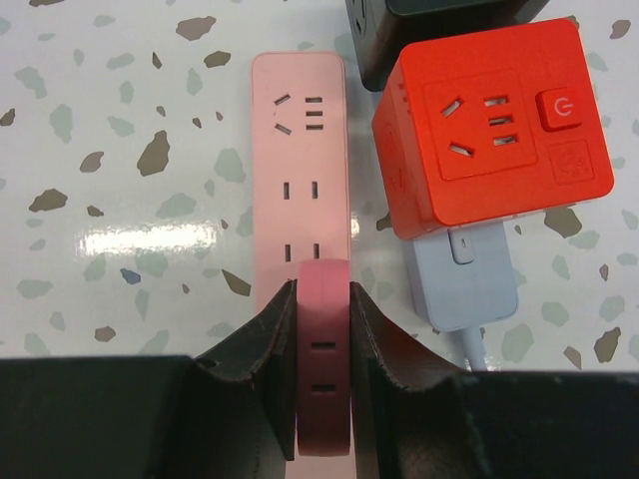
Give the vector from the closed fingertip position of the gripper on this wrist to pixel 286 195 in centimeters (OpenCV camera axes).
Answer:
(-1.7, -4.1, 2.8)

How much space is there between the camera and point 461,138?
11.9 cm

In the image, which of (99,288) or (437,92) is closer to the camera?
(437,92)

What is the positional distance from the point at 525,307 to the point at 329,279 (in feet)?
0.437

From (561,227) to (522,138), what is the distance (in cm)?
11.4

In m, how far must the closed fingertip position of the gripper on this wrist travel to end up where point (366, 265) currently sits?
0.060

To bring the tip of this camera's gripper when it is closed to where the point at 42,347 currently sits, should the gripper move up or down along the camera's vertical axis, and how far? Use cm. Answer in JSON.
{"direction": "down", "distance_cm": 3.4}

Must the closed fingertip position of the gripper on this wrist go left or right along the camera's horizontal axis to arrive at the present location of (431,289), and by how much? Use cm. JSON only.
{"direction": "right", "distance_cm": 4.9}

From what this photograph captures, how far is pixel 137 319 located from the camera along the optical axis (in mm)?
199

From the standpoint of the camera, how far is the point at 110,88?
20.2 cm

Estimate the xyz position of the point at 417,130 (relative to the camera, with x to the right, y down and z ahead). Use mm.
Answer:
(27, -35, 119)

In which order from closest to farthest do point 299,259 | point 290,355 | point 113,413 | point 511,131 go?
point 113,413 < point 290,355 < point 511,131 < point 299,259

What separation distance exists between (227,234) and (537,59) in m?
0.152

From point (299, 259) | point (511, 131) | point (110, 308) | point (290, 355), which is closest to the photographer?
point (290, 355)

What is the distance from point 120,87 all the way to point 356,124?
125 millimetres

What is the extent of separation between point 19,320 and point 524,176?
0.237 meters

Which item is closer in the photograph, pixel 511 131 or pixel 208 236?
pixel 511 131

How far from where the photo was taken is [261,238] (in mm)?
176

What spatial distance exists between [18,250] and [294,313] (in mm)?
171

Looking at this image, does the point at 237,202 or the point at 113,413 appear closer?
the point at 113,413

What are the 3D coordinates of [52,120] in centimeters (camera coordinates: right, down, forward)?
(-14.2, -6.5, 20.0)

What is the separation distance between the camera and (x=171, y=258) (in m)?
0.201

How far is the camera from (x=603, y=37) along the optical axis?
0.701 ft

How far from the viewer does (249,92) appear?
0.205m

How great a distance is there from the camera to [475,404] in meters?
0.032

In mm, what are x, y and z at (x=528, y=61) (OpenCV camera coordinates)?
(63, -57, 121)

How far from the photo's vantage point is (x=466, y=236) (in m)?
0.178
